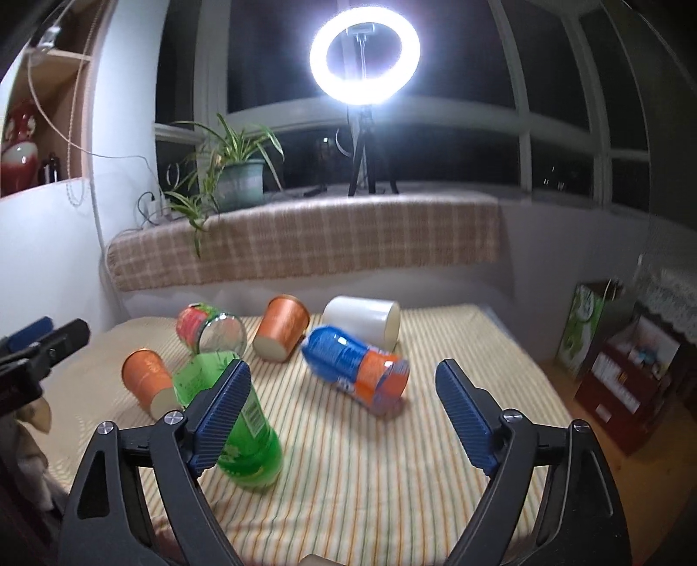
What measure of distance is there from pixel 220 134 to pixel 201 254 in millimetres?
895

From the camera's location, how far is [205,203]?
0.437 meters

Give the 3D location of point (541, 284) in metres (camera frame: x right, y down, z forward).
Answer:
(0.466, -0.013, 0.504)

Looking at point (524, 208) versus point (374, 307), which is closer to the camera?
point (374, 307)

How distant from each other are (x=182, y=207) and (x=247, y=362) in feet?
0.982

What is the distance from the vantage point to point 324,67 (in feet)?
1.503

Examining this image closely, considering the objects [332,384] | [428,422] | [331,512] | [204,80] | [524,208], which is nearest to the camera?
[331,512]

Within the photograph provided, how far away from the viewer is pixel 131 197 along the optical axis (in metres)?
0.584

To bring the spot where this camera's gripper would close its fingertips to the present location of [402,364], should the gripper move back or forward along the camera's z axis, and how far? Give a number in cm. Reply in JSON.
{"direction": "forward", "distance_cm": 13.0}

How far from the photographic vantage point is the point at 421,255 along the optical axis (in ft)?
1.592

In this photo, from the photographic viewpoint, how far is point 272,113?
0.996 meters

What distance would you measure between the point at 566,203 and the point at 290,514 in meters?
1.765

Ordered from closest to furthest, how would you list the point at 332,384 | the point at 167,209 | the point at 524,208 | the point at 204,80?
the point at 332,384
the point at 524,208
the point at 167,209
the point at 204,80

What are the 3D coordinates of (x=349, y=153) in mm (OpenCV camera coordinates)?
(29, -618, 1114)

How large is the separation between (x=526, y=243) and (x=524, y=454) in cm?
55.6

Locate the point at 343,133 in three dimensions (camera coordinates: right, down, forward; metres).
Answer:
(-0.001, -0.709, 1.077)

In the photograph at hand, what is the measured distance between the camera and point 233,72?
0.911 meters

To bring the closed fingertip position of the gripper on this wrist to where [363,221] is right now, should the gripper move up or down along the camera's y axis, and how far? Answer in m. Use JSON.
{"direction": "up", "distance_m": 0.157}

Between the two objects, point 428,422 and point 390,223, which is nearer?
point 428,422

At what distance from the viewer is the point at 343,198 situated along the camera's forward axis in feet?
1.606

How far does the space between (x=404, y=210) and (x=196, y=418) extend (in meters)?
0.450

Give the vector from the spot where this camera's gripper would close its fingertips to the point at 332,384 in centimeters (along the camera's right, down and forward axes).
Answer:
(-1.5, 8.0, 18.7)

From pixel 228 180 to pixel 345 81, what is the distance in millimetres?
350

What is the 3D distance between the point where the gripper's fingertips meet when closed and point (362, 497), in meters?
0.145

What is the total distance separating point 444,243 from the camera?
0.473 m

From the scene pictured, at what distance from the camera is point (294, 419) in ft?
0.868

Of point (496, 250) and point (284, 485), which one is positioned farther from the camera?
point (496, 250)
